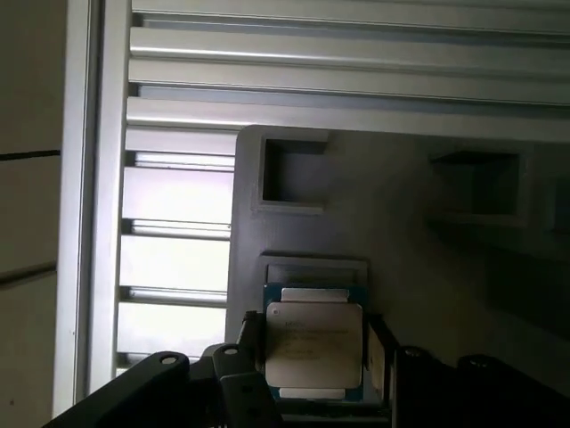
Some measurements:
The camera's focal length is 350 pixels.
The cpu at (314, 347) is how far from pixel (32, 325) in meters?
1.210
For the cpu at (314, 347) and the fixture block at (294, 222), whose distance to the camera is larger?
fixture block
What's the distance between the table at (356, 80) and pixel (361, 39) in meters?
0.024
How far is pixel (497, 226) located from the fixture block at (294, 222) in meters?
0.115
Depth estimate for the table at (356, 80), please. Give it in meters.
0.202
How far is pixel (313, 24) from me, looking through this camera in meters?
0.202
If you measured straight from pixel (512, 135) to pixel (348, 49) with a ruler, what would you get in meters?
0.107
